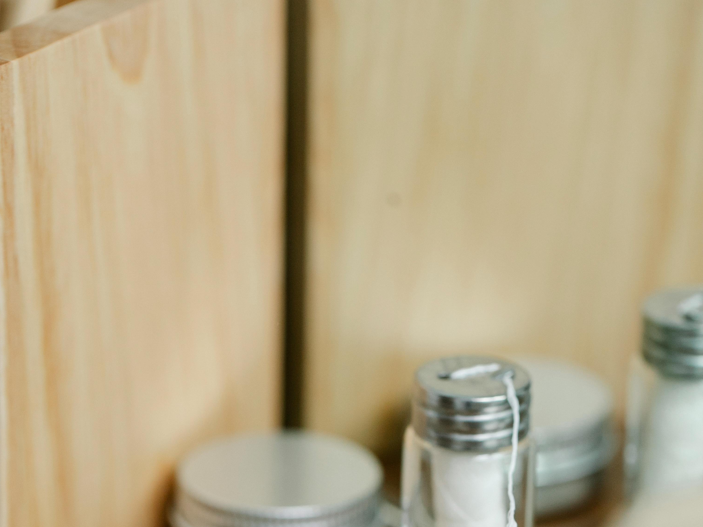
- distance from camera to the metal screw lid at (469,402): 32.1 centimetres
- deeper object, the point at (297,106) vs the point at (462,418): The point at (297,106)
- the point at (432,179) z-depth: 40.3 centimetres
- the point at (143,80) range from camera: 34.9 centimetres
